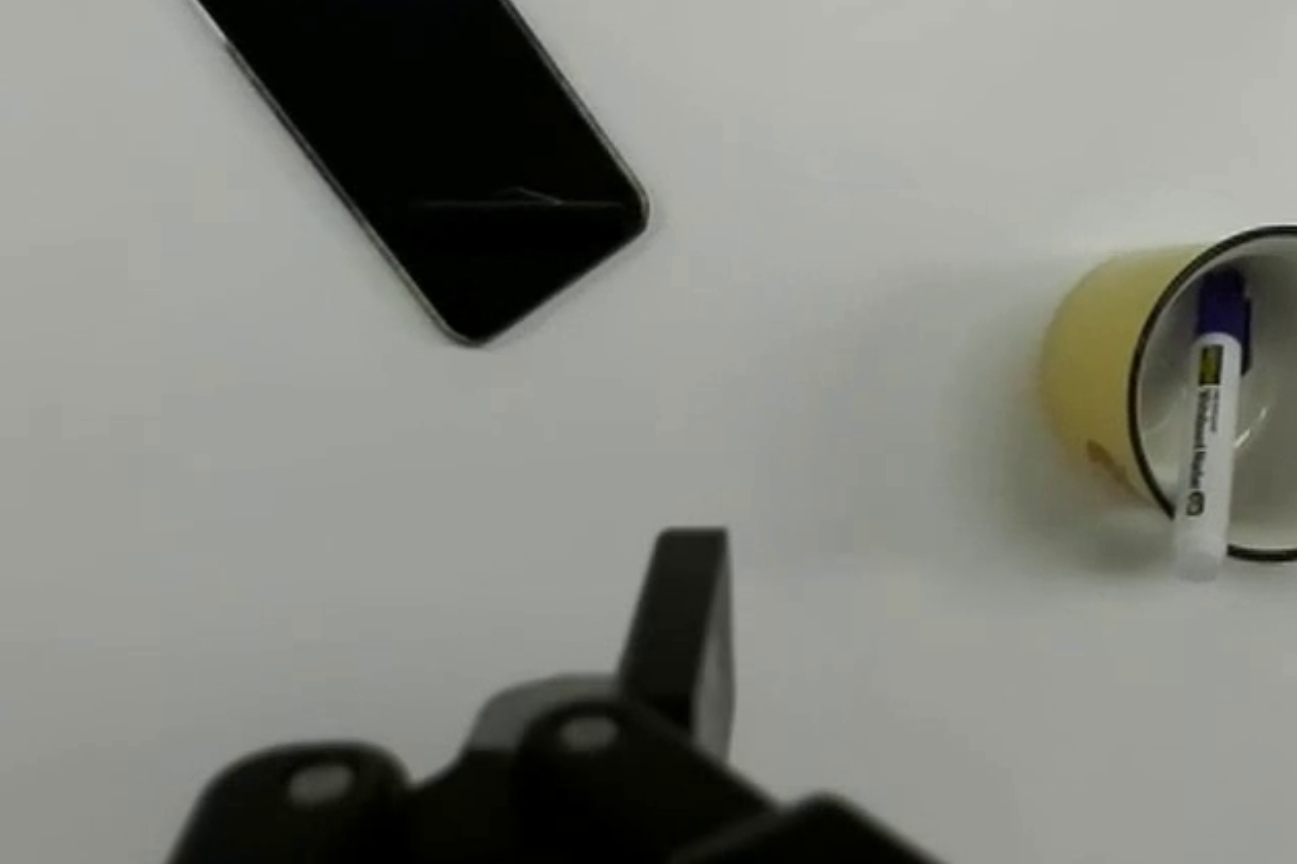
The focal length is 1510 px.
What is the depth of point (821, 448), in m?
0.487
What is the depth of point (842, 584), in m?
0.493
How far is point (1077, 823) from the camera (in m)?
0.522
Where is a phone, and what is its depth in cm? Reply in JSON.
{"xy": [390, 56], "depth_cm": 44.6}
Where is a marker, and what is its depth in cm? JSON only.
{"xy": [1207, 551], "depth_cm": 40.2}
